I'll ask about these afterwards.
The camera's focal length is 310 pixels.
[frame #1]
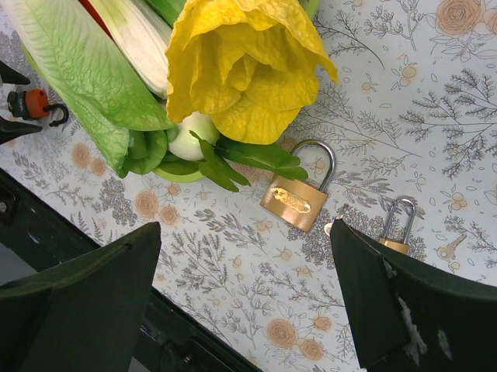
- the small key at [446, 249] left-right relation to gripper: right
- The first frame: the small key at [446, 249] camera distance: 314 millimetres
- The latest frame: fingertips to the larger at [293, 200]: 209 millimetres
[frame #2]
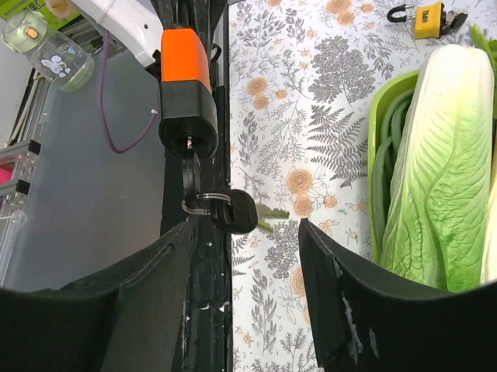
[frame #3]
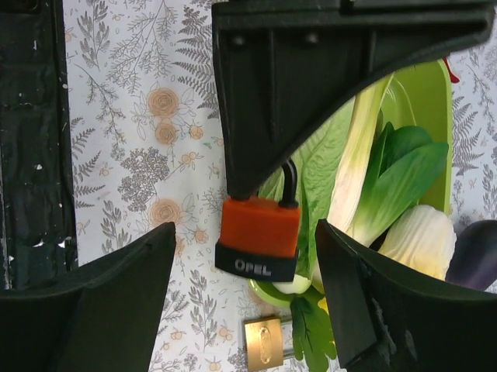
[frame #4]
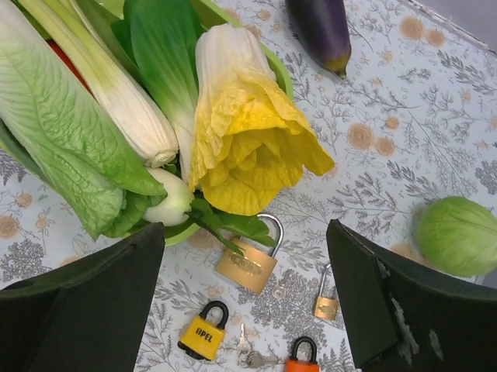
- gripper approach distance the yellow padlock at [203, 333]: 21 millimetres
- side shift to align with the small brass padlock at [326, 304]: right 103 millimetres
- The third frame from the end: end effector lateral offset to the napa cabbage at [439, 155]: right 172 millimetres
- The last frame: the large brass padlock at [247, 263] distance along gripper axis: 98 millimetres
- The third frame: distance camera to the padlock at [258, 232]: 158 millimetres
